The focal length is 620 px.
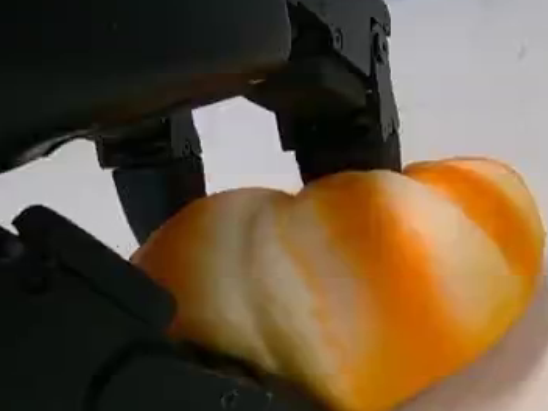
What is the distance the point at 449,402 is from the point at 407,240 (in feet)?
0.14

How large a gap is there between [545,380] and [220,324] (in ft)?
0.25

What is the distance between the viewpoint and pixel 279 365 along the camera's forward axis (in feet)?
0.39

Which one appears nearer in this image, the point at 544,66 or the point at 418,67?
the point at 544,66

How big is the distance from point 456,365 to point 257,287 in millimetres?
50

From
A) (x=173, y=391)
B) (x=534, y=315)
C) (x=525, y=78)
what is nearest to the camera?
(x=173, y=391)

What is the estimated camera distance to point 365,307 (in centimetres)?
12.3

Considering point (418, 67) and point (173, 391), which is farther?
point (418, 67)

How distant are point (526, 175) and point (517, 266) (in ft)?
0.28

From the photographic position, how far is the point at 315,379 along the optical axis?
0.393 ft

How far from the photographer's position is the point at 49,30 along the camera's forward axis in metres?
0.06

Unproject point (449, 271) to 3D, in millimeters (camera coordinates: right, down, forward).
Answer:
(37, 14, 130)

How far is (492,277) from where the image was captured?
0.444 ft

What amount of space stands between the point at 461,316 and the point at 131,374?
0.07 meters

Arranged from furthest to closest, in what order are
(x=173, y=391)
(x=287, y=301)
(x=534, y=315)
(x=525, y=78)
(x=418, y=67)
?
(x=418, y=67), (x=525, y=78), (x=534, y=315), (x=287, y=301), (x=173, y=391)

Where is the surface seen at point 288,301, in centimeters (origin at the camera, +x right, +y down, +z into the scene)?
(0.3, 1.9, 12.0)

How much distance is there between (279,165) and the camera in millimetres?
317

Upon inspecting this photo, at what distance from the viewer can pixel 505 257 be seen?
138 millimetres

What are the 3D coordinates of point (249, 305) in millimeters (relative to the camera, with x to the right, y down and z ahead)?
(-5, 20, 119)

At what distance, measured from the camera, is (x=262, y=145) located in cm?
35.5

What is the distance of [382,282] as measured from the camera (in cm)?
12.5

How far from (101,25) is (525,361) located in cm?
12.3
